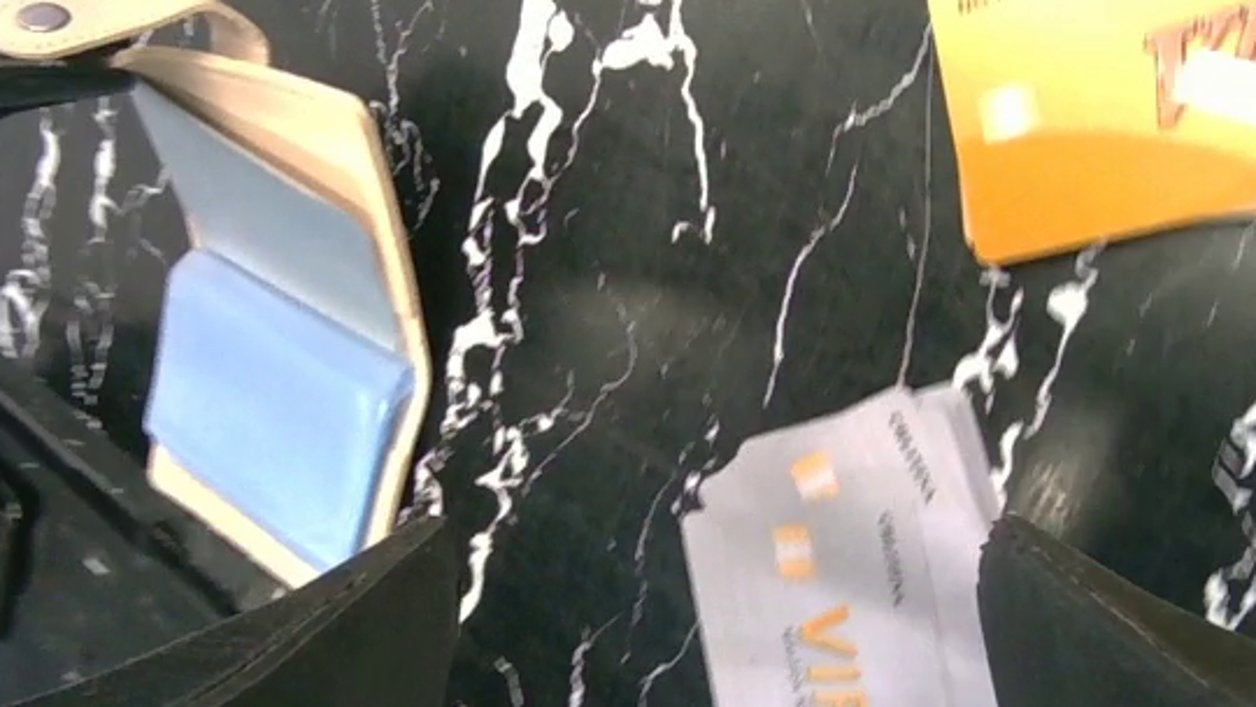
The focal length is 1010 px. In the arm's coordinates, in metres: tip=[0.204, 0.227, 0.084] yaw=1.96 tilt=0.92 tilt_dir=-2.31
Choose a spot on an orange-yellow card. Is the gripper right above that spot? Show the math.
Orange-yellow card: pixel (1231, 36)
Spot straight below the gripper: (870, 479)
Gap right in the image ≈ 0.063 m
Gap up in the image ≈ 0.078 m
Image right, in the arm's axes = (cos(yaw), sin(yaw)) = (cos(1.96), sin(1.96)) = (-0.379, 0.925)
Image up, in the arm's axes = (-sin(yaw), cos(yaw)) = (-0.925, -0.379)
Move = gap right · image right + gap up · image up = 0.063 · (-0.379, 0.925) + 0.078 · (-0.925, -0.379) = (-0.096, 0.029) m
Goal = tip + move = (0.204, 0.227) + (-0.096, 0.029) = (0.108, 0.256) m
Length of the move = √((-0.096)² + 0.029²) = 0.100 m
Lined up (within 0.02 m)? 0.100 ≥ 0.02, so no
